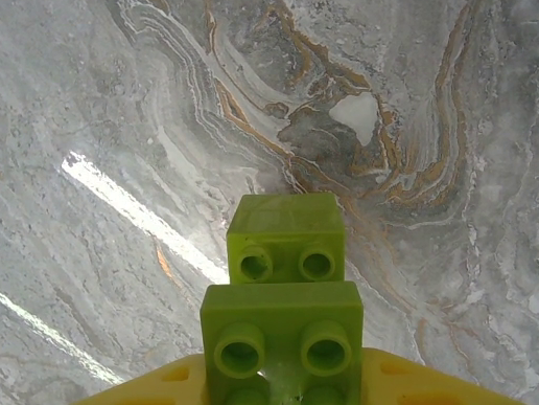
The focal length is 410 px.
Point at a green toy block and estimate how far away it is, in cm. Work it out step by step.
Position in the image: (285, 238)
Opposite edges: (227, 239), (343, 236)
Apparent size = √((343 − 227)² + (239 − 236)²) = 116 px
Real size ≈ 2.9 cm
Depth = focal length × real size ÷ apparent size = 410 × 2.9 ÷ 116 = 10.2 cm
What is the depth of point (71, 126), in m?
0.176
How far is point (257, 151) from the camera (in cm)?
17.6
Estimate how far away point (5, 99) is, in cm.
17.3
